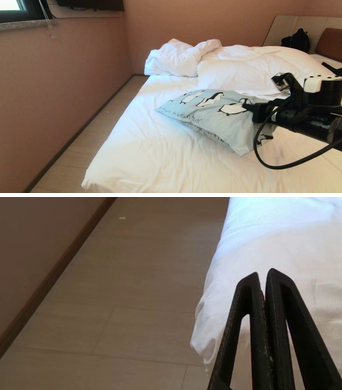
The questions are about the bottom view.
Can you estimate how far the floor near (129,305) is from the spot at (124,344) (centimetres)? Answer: Around 16.9 cm
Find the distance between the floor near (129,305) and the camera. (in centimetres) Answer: Around 122.4 cm
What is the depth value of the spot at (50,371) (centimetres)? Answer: Around 107.1 cm
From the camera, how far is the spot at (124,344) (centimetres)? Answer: Around 110.0 cm
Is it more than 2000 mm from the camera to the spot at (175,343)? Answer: No
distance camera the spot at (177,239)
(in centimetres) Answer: Around 146.7 cm
